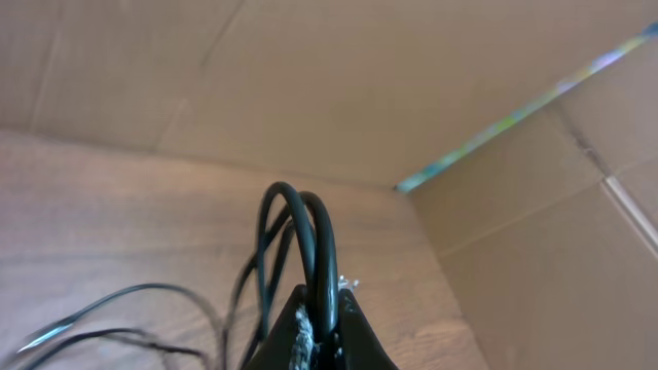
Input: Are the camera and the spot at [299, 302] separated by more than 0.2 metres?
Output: Nope.
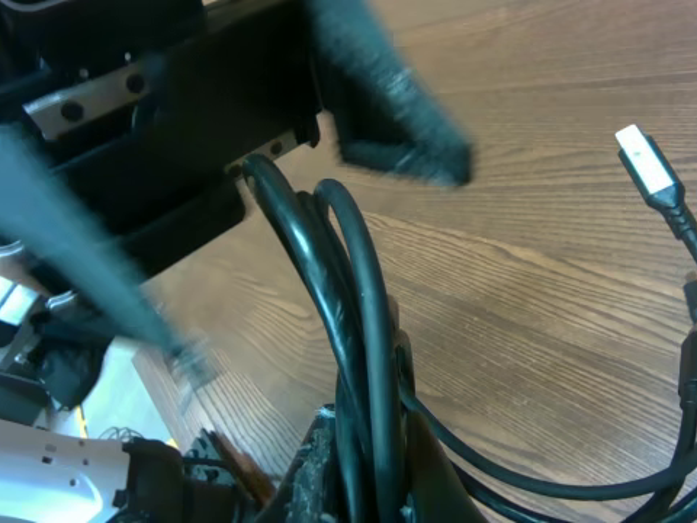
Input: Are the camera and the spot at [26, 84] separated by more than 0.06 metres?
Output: Yep.
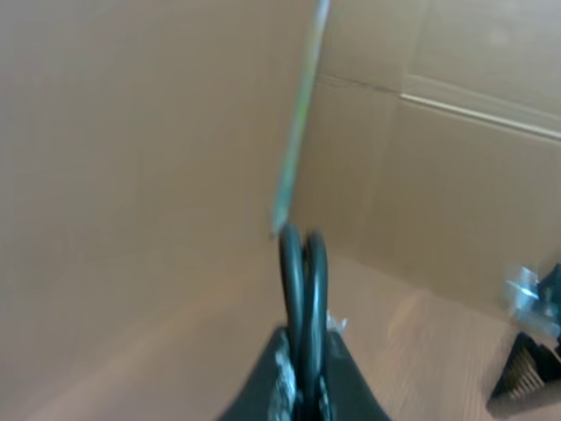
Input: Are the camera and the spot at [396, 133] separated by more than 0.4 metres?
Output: Yep.
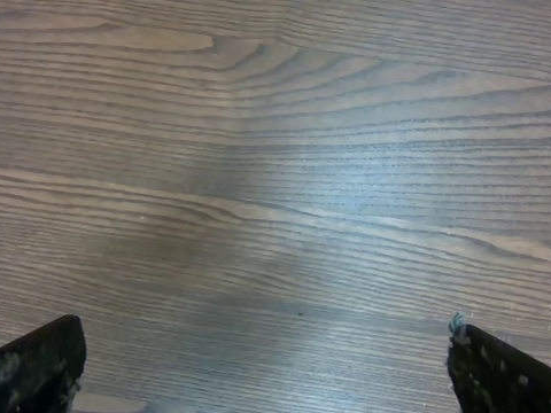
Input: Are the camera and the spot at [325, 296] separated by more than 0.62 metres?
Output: Nope.
